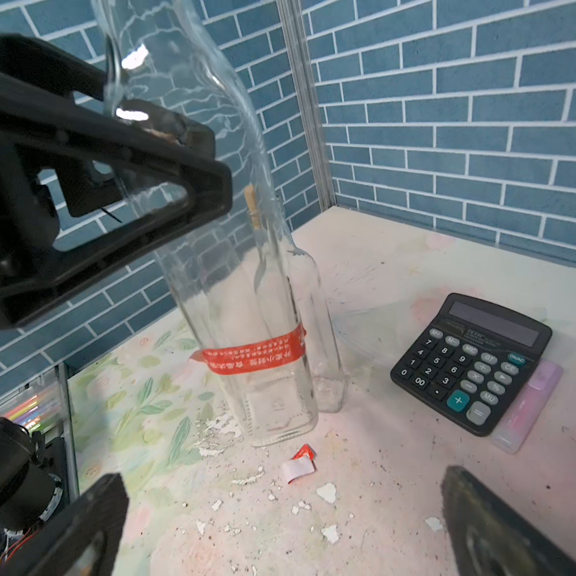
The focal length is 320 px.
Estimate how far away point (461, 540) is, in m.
0.084
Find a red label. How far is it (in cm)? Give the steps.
Position in the image: (265, 354)
Edges: (208, 367), (304, 341)
Span in the image = √((304 − 208)² + (367 − 341)²) = 99 px
Real span ≈ 5.5 cm
Distance = focal length × real span ÷ span in the image = 320 × 5.5 ÷ 99 = 17.8 cm
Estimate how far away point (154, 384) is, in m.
0.545
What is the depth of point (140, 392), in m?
0.541
